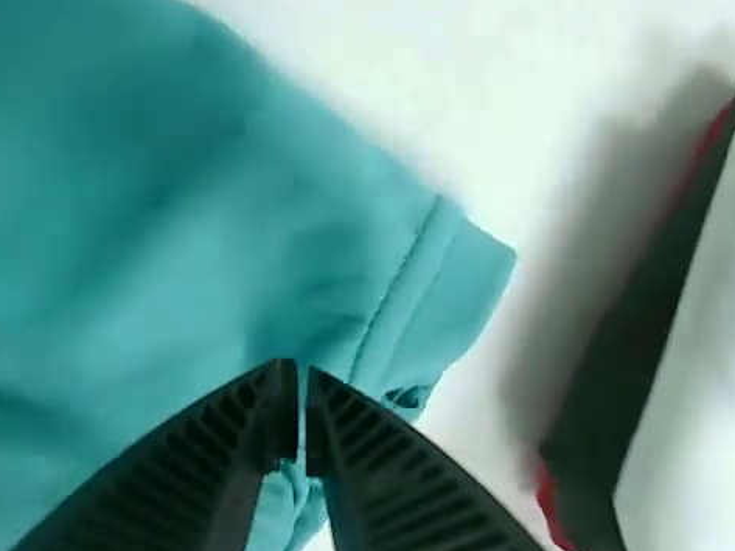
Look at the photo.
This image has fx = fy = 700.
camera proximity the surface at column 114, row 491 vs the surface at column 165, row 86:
The surface at column 114, row 491
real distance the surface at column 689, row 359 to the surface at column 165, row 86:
148 millimeters
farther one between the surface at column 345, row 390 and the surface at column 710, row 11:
The surface at column 710, row 11
